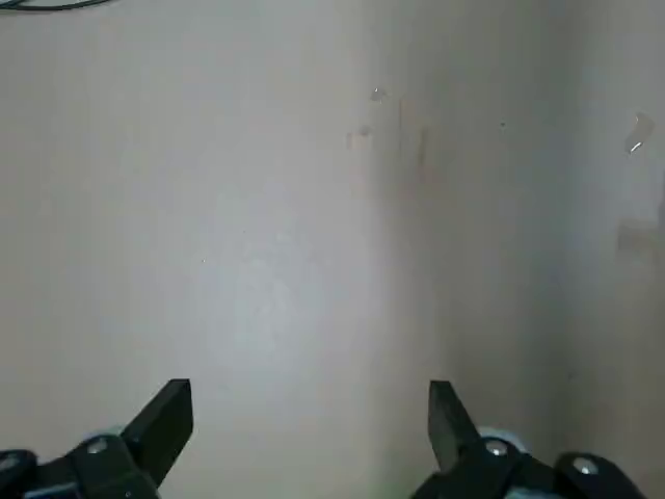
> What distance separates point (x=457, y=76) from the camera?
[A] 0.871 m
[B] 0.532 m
B
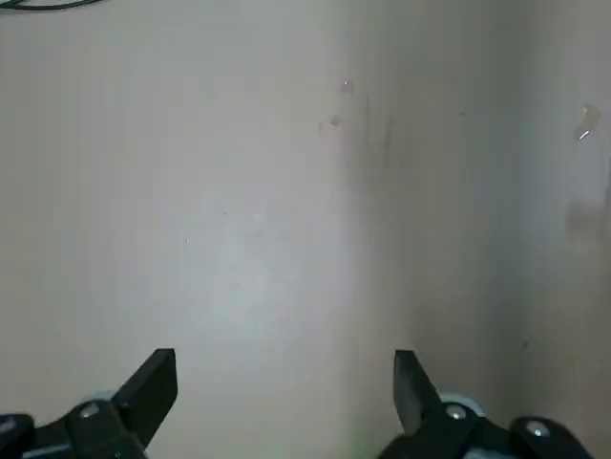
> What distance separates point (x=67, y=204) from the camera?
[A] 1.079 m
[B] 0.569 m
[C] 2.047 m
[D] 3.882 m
B
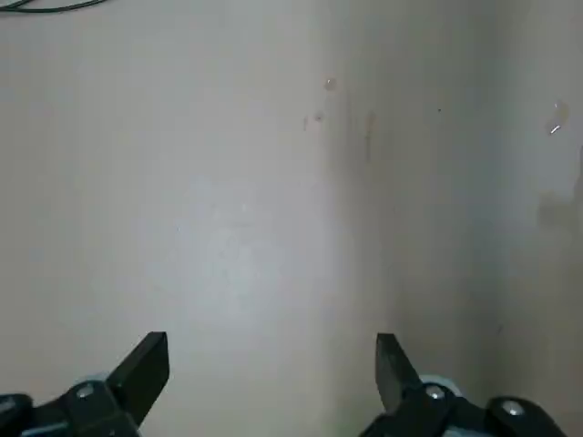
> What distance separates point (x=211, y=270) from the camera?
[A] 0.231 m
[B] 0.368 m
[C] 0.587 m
C
